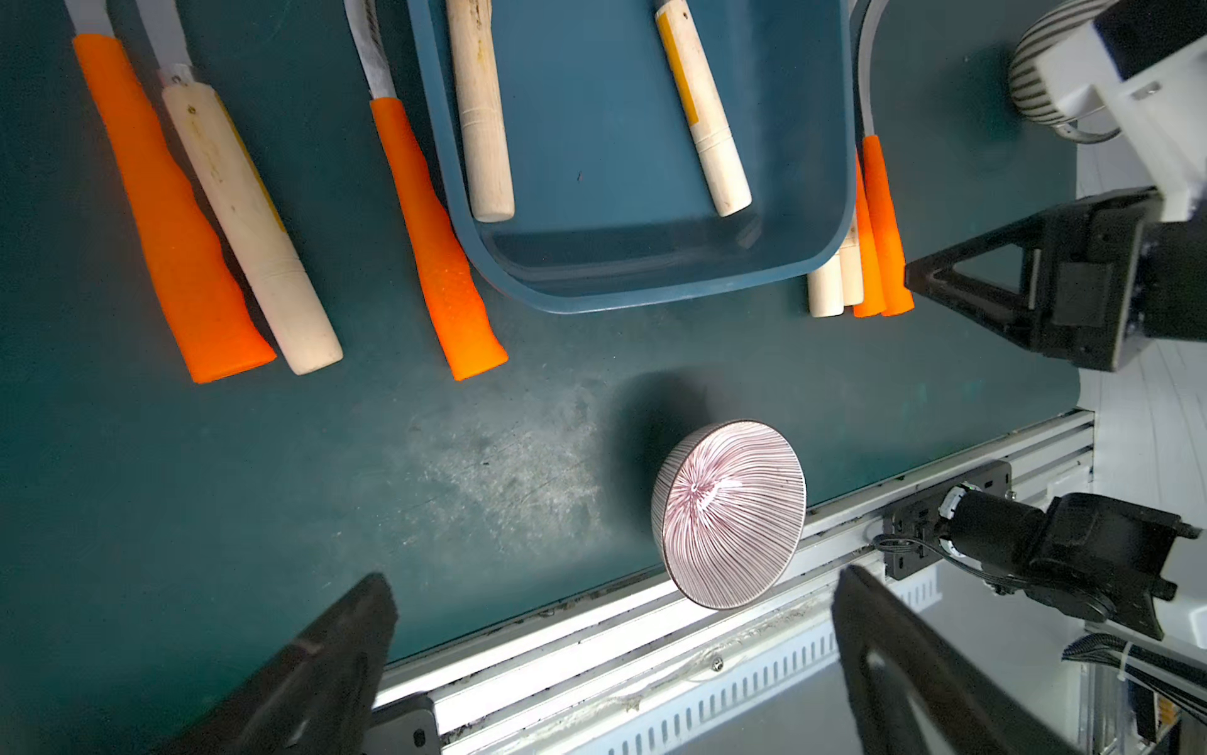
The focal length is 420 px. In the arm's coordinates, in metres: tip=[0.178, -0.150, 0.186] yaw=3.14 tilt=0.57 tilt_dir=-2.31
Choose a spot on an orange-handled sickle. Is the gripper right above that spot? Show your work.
Orange-handled sickle: at (471, 347)
Going straight down, the gripper lands at: (484, 440)
Gap right in the image ≈ -0.008 m
Gap up in the image ≈ 0.054 m
Image right, in the arm's axes = (cos(yaw), sin(yaw)) = (cos(3.14), sin(3.14)) = (-1.000, 0.002)
Image up, in the arm's axes = (-sin(yaw), cos(yaw)) = (-0.002, -1.000)
Move = gap right × image right + gap up × image up = -0.008 × (-1.000, 0.002) + 0.054 × (-0.002, -1.000) = (0.008, -0.054) m
New position = tip + move = (0.178, -0.150) + (0.008, -0.054) = (0.186, -0.204) m
Length of the move = √(0.008² + (-0.054)²) = 0.055 m
Lined up (within 0.02 m)? 0.055 ≥ 0.02, so no
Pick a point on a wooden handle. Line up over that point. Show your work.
Wooden handle: at (241, 202)
Going straight down, the gripper lands at: (484, 440)
Gap right in the image ≈ -0.107 m
Gap up in the image ≈ 0.116 m
Image right, in the arm's axes = (cos(yaw), sin(yaw)) = (cos(3.14), sin(3.14)) = (-1.000, 0.002)
Image up, in the arm's axes = (-sin(yaw), cos(yaw)) = (-0.002, -1.000)
Move = gap right × image right + gap up × image up = -0.107 × (-1.000, 0.002) + 0.116 × (-0.002, -1.000) = (0.107, -0.116) m
New position = tip + move = (0.178, -0.150) + (0.107, -0.116) = (0.285, -0.266) m
Length of the move = √(0.107² + (-0.116)²) = 0.158 m
Already lined up (within 0.02 m)? 0.158 ≥ 0.02, so no
